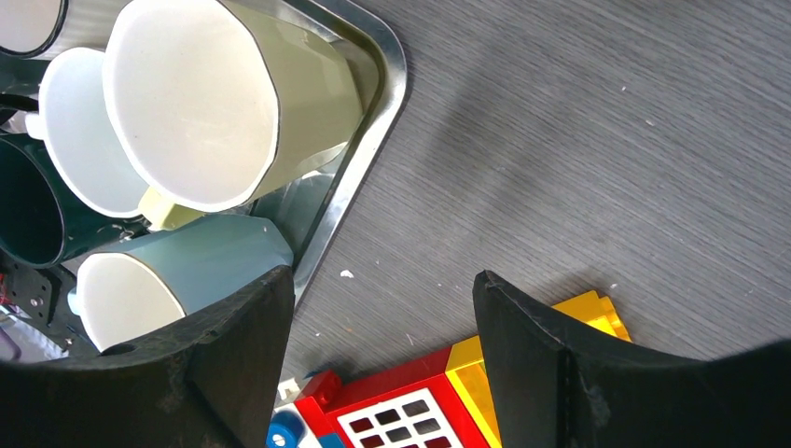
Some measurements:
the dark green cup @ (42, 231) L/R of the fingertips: Left
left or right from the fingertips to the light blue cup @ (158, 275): Left
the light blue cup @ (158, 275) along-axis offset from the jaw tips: 24 mm
